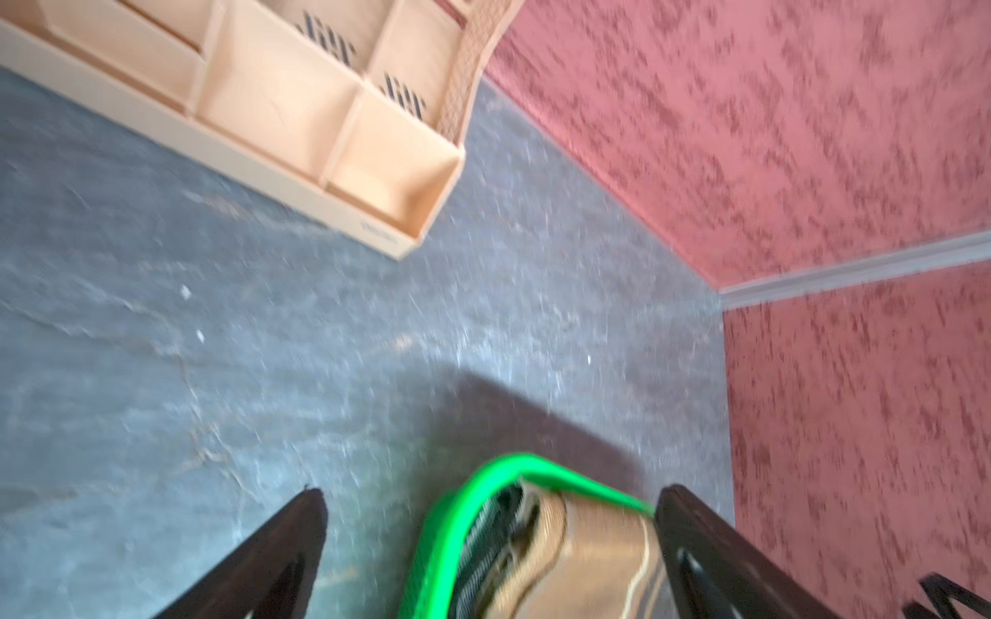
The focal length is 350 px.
What 3D move, in the hand's own frame, puts the fingertips on the basket at (318, 97)? (Unit: centimetres) Leave out the unit. Count right and down and forward as positive.
-12.7, -10.1, +22.7
